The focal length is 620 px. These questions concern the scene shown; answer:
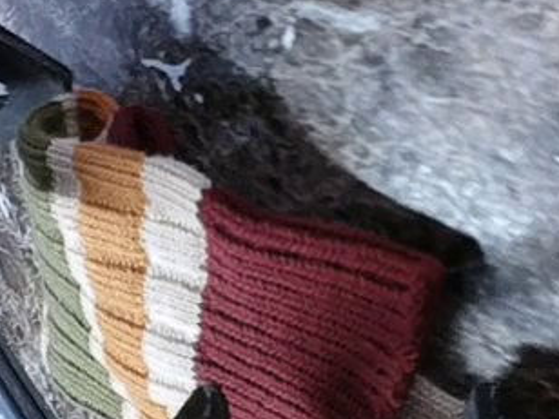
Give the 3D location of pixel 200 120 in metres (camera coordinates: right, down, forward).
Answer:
(-0.016, -0.018, 0.125)

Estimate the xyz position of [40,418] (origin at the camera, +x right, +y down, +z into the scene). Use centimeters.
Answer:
(-11.3, 9.8, 26.9)

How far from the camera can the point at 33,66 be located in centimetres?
13.5

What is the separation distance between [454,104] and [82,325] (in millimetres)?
95

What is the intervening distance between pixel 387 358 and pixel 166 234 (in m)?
0.044

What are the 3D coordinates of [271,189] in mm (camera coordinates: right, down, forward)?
(-1, -4, 114)

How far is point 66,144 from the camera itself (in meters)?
0.114

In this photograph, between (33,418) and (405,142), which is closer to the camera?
(405,142)

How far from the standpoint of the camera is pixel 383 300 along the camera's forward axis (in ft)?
0.292

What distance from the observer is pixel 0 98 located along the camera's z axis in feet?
0.470

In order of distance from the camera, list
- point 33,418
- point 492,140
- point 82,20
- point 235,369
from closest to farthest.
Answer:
1. point 492,140
2. point 235,369
3. point 82,20
4. point 33,418

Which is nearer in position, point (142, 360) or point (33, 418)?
point (142, 360)

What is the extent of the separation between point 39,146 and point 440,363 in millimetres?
85

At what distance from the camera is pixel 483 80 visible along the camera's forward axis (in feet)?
0.260

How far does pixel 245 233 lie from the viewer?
100 millimetres

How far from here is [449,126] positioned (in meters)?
0.085

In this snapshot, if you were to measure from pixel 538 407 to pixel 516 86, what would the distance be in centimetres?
4.8

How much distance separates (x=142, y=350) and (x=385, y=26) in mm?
78

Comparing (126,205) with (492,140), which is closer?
(492,140)

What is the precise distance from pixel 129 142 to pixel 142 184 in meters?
0.017

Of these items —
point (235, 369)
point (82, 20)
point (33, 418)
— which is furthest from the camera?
point (33, 418)

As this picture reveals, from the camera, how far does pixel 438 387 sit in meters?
0.097

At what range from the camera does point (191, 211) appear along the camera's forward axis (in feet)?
0.341
